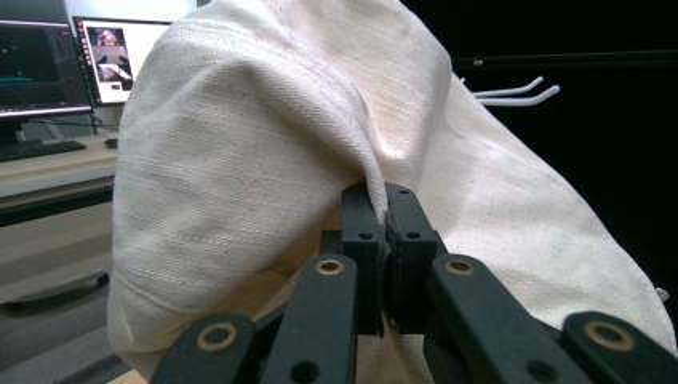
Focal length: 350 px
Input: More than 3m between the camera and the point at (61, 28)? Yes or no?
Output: no
